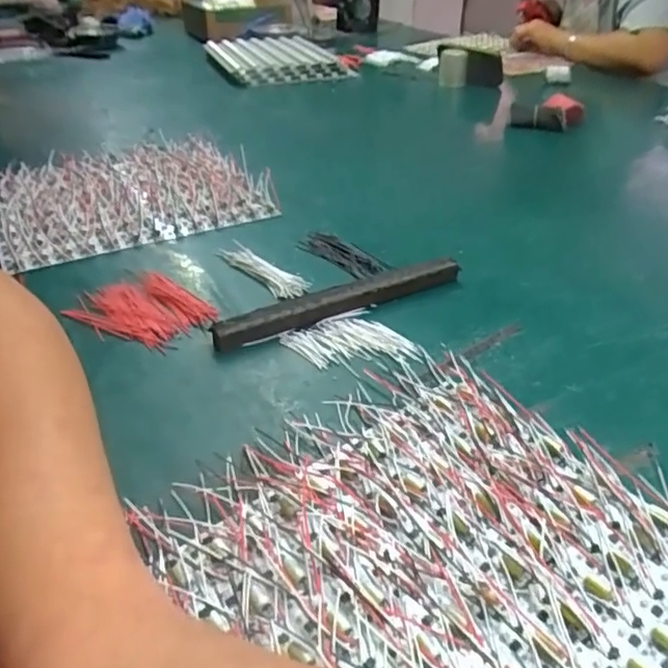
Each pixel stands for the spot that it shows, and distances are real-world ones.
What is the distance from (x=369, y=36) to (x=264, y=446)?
1.713m

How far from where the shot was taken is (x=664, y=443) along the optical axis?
16.02 inches

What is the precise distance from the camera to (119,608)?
0.723 ft

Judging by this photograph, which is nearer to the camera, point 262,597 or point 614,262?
point 262,597

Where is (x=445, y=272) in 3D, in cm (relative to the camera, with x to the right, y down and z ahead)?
(10.5, -5.8, 57.1)

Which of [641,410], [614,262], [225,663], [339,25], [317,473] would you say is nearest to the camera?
[225,663]

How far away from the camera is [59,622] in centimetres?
21.2

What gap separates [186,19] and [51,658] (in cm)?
200.5

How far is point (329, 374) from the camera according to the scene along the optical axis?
462 mm

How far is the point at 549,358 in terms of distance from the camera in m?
0.485

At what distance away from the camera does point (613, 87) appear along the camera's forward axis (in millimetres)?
1502

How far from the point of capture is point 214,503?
0.354m

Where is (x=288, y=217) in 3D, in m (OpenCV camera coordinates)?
(-0.053, -0.136, 0.704)

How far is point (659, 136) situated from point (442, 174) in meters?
0.364

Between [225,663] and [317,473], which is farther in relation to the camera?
[317,473]

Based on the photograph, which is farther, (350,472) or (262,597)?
(350,472)

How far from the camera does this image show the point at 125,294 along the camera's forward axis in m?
0.551

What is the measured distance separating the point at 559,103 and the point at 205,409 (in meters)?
0.901

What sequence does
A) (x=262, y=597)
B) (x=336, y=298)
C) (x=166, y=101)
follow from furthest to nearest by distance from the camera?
(x=166, y=101)
(x=336, y=298)
(x=262, y=597)

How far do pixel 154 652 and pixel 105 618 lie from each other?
2.2cm

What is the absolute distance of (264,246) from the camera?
2.096 feet

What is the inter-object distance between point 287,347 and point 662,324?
0.323 metres

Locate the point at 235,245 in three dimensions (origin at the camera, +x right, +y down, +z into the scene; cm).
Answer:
(-10.1, -9.0, 61.5)
